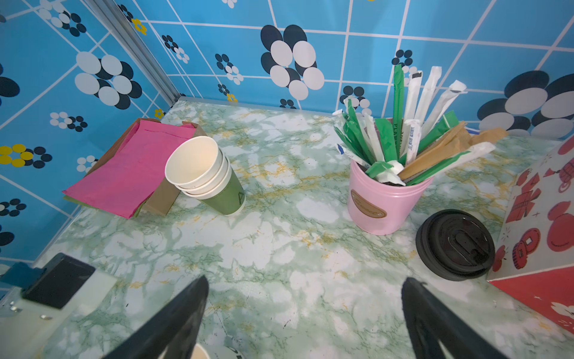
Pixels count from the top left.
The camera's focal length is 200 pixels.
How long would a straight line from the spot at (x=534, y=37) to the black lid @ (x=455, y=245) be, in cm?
It's about 34.6 centimeters.

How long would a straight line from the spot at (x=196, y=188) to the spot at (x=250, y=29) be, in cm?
It's about 36.7 centimeters.

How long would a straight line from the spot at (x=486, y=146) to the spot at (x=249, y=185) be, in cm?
It's about 38.5 centimeters.

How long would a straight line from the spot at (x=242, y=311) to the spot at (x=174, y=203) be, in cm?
It's about 27.1 centimeters.

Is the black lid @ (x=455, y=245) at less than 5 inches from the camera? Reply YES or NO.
NO

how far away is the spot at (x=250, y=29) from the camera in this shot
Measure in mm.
Approximately 458 millimeters.

